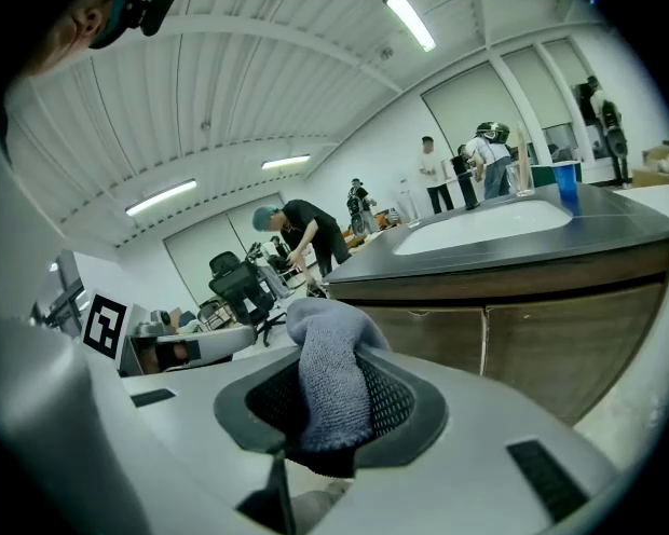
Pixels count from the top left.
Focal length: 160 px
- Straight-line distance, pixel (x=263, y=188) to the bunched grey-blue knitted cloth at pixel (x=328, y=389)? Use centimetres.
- 516 centimetres
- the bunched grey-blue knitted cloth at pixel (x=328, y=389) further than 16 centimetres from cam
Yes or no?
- No
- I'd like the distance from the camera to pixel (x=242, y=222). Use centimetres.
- 396 centimetres
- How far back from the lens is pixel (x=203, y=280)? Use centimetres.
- 331 centimetres
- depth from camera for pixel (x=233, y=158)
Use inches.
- 95 inches
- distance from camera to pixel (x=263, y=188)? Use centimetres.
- 419 centimetres
